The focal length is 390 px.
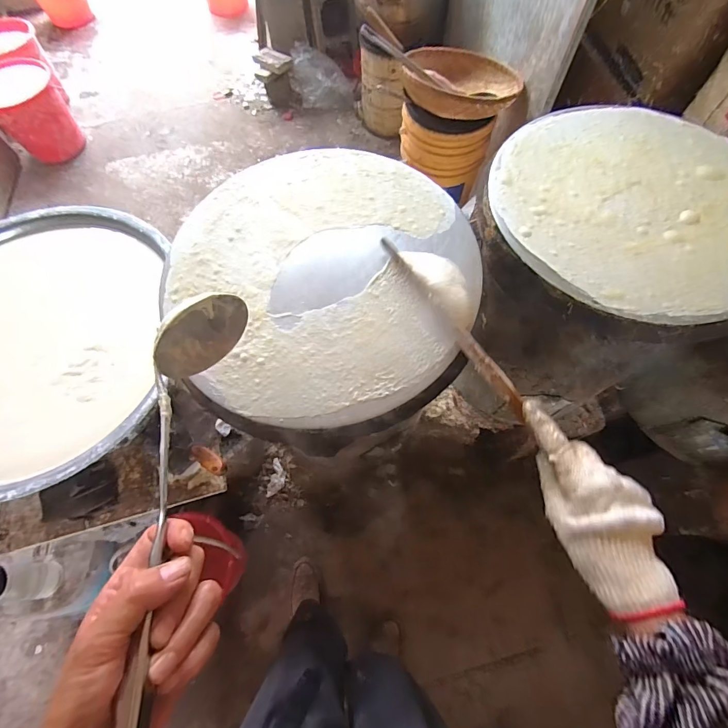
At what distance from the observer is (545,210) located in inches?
20.29

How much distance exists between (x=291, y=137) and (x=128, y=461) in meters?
1.584

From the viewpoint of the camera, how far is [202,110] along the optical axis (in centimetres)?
182.3

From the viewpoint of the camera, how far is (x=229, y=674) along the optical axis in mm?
1026

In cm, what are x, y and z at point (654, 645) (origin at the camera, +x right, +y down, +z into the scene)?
(20.9, 20.3, 27.9)

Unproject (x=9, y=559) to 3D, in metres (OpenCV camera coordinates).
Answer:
(-0.765, 0.421, 0.835)

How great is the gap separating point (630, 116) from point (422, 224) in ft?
1.267

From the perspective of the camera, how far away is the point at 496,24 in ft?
3.951

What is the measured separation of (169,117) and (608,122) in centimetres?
195.4

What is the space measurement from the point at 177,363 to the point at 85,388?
41.0 cm

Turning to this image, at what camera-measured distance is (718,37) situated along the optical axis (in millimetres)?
781

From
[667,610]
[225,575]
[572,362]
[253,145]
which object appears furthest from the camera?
[253,145]

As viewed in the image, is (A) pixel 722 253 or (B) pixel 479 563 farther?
(B) pixel 479 563

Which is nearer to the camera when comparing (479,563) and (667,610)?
(667,610)

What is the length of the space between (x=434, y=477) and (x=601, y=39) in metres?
1.260

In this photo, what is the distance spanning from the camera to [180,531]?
9.77 inches

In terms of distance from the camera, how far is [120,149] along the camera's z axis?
177.1 centimetres

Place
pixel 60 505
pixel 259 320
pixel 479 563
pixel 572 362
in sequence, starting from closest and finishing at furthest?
1. pixel 259 320
2. pixel 572 362
3. pixel 60 505
4. pixel 479 563

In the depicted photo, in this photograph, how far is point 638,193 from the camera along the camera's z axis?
0.516 m

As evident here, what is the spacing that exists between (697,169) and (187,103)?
2.093 m

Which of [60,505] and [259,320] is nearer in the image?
[259,320]

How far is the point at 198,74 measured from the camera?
6.279ft

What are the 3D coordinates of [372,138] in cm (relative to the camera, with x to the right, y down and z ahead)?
(3.8, -100.6, 173.0)
